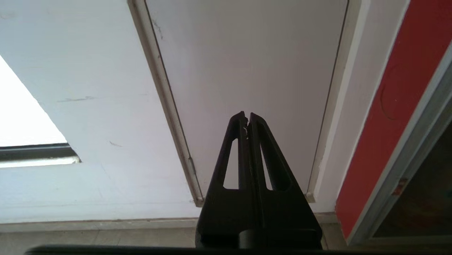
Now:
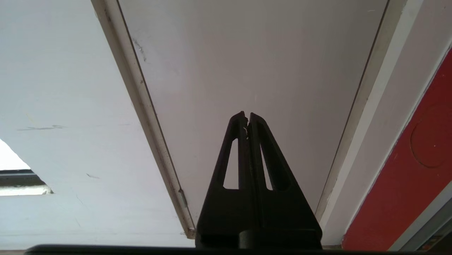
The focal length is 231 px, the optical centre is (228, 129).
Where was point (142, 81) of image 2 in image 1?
[159, 57]
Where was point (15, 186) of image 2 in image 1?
[49, 158]
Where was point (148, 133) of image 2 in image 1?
[163, 102]
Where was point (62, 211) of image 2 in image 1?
[87, 181]
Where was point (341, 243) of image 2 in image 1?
[334, 210]
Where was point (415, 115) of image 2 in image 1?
[383, 79]
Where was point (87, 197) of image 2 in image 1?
[109, 166]
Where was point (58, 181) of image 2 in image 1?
[87, 149]
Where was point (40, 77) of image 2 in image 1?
[79, 54]
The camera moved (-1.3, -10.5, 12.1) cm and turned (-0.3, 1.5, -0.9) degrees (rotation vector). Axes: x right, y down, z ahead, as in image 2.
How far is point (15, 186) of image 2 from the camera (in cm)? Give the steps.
Match in image 1: (49, 158)
Lens distortion: too large to triangulate
Estimated depth ≈ 84.5 cm
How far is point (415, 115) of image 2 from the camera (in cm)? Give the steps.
Match in image 1: (383, 79)
Lens distortion: small
Without the rotation = (383, 79) rotated by (0.3, -1.5, 0.9) degrees = (375, 81)
Disparity in x = 375 - 415 = -40 px
Pixels from centre = 375 - 228 = 147 px
Depth = (focal length · move right - pixels from centre · move ahead) / disparity = (231 · (-1.3) - 147 · 12.1) / (-40) = (-300.3 - 1778.7) / (-40) = -2079 / (-40) = 52.0 cm
